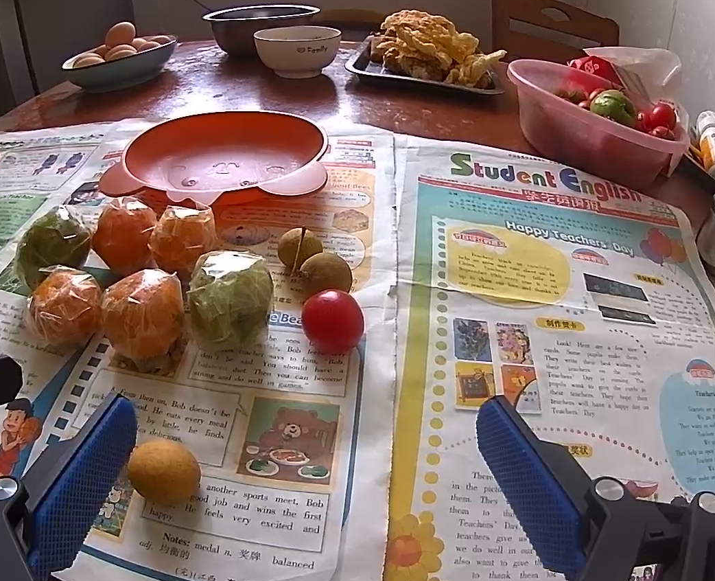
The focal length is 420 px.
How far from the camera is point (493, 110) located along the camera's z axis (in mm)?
454

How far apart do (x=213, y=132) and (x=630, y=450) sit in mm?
372

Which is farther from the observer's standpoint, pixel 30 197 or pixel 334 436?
pixel 30 197

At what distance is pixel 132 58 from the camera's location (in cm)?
44.0

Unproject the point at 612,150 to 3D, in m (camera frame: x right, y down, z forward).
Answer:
(0.226, -0.118, 0.304)

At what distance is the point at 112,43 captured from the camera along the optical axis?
47.9 centimetres

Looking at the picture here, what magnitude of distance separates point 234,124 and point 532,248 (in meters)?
0.258

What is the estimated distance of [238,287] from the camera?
0.171 m

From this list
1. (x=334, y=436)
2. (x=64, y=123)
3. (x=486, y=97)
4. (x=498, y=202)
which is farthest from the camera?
(x=486, y=97)

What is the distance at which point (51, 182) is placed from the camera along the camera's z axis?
0.974 feet

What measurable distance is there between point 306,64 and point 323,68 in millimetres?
31

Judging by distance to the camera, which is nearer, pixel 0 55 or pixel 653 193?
pixel 653 193

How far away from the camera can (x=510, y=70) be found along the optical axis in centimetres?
35.6

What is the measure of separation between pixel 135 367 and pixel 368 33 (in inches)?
50.94

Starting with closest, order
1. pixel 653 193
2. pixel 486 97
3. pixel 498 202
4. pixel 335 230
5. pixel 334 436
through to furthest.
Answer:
pixel 334 436
pixel 335 230
pixel 498 202
pixel 653 193
pixel 486 97

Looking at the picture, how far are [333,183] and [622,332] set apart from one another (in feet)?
0.731

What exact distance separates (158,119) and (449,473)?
0.398 metres

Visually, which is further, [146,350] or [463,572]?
[146,350]

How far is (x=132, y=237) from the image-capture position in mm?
205

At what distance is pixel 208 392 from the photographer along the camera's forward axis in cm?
17.6

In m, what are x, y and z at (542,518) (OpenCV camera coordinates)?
(0.041, 0.048, 0.074)

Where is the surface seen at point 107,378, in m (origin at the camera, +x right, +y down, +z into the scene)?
(-0.118, 0.043, 0.172)

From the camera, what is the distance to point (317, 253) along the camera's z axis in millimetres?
214
